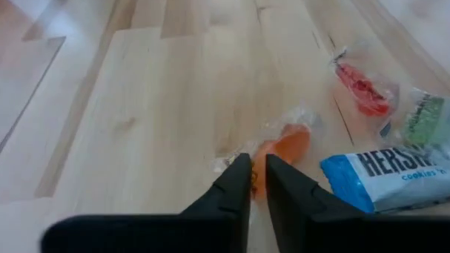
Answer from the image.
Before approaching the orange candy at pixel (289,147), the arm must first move 16 millimetres to the right and 3 millimetres up.
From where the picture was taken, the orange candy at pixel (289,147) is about 120 millimetres away.
